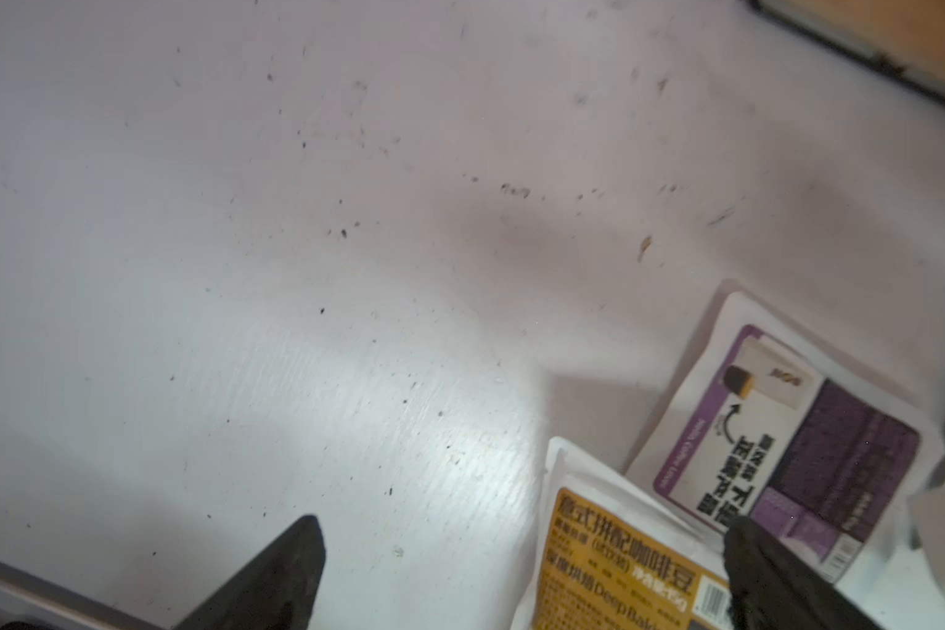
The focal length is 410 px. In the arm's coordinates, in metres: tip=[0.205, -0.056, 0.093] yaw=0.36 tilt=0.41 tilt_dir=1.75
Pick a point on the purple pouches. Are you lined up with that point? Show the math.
Purple pouches: pixel (785, 449)
Spot straight below the gripper: (504, 416)
Gap right in the image ≈ 0.120 m
Gap up in the image ≈ -0.013 m
Image right, in the arm's axes = (cos(yaw), sin(yaw)) = (cos(0.36), sin(0.36)) = (0.936, 0.352)
Image up, in the arm's axes = (-sin(yaw), cos(yaw)) = (-0.352, 0.936)
Move = gap right · image right + gap up · image up = 0.120 · (0.936, 0.352) + (-0.013) · (-0.352, 0.936) = (0.117, 0.030) m
Goal = tip + move = (0.205, -0.056) + (0.117, 0.030) = (0.322, -0.026) m
Length of the move = √(0.117² + 0.030²) = 0.121 m
Lined up (within 0.02 m)? 0.121 ≥ 0.02, so no
